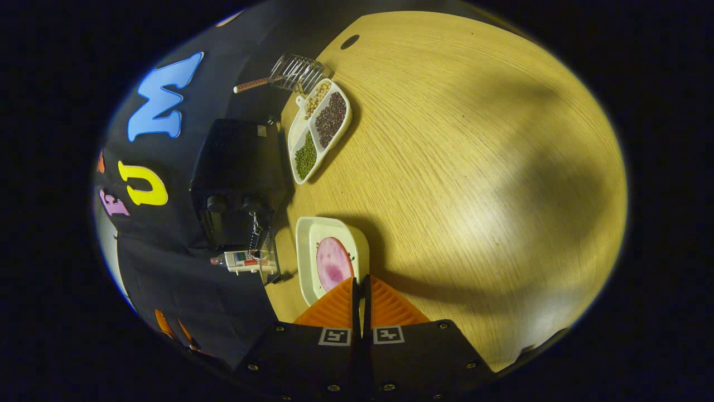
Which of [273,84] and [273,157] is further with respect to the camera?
[273,157]

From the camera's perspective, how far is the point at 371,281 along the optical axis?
0.128m

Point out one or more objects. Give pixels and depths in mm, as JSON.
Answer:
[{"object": "ham slice", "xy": [333, 262], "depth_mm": 178}, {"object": "plate", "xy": [307, 262], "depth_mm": 236}]

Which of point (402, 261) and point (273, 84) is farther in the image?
point (273, 84)

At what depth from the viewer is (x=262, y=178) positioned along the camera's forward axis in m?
0.273

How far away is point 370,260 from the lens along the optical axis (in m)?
0.164

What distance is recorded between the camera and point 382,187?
0.502 feet

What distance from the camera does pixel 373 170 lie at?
0.525 feet

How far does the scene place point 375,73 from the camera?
0.150 m

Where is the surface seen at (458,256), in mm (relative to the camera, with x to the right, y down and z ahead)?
(67, 39, 101)

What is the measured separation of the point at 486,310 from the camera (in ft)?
0.252

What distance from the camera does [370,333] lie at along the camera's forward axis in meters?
0.066

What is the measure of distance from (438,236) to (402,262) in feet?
0.135

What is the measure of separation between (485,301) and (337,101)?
0.266 m

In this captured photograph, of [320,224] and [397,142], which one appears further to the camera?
[320,224]

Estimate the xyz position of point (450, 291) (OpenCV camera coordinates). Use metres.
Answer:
(0.066, 0.070, 0.101)

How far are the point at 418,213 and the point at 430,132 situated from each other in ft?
0.229

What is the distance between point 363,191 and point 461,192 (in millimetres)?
94
